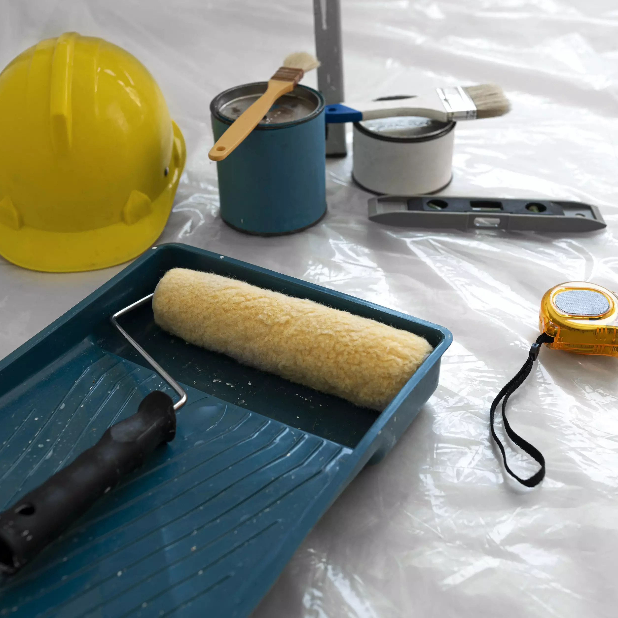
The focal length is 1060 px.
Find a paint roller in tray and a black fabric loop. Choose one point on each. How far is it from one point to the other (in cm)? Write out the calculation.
Paint roller in tray: pixel (227, 333), depth ≈ 92.6 cm
Black fabric loop: pixel (507, 426), depth ≈ 89.4 cm
Offset across the image ≈ 25.0 cm
Depth offset = 92.6 − 89.4 = 3.2 cm
Total distance = √(offset across the image² + depth offset²) = √(25.0² + 3.2²) = 25.2 cm
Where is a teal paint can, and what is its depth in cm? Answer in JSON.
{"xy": [273, 162], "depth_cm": 108.8}
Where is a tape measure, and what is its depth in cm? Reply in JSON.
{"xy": [568, 332], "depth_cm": 95.1}
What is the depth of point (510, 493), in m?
0.854
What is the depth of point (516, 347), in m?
0.989
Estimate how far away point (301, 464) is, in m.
0.825
